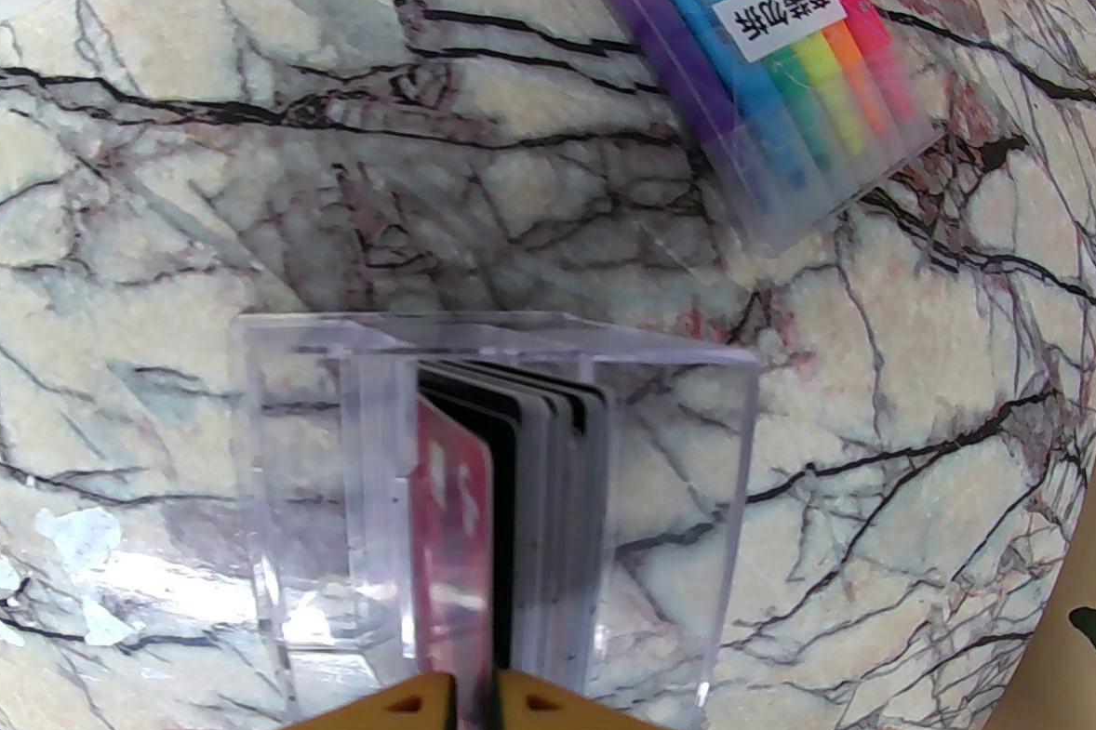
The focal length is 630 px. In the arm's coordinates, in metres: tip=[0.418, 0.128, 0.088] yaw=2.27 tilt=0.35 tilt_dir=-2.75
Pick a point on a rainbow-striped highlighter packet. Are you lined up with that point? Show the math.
Rainbow-striped highlighter packet: pixel (745, 6)
Where the gripper would land: (491, 639)
Offset right in the image ≈ 0.084 m
Offset up in the image ≈ 0.136 m
Image right, in the arm's axes = (cos(yaw), sin(yaw)) = (cos(2.27), sin(2.27)) = (-0.644, 0.765)
Image up, in the arm's axes = (-sin(yaw), cos(yaw)) = (-0.765, -0.644)
Move = offset right * image right + offset up * image up = 0.084 * (-0.644, 0.765) + 0.136 * (-0.765, -0.644) = (-0.158, -0.023) m
Target = tip + move = (0.418, 0.128) + (-0.158, -0.023) = (0.260, 0.105) m
Distance to move = sqrt((-0.158)^2 + (-0.023)^2) = 0.160 m
Lined up (within 0.02 m)? 0.160 >= 0.02, so no
